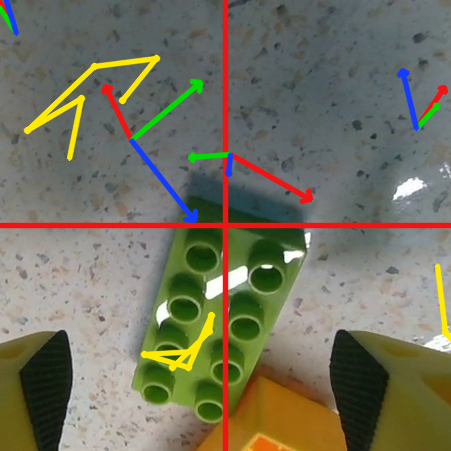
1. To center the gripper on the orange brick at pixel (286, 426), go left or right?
right
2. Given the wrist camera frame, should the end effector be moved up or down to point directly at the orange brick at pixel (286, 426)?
down
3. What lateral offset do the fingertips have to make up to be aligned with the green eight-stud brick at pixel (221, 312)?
right by 0.5 centimeters
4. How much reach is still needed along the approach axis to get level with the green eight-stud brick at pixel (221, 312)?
1.7 centimeters
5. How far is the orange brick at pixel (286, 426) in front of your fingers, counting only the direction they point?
0.5 centimeters
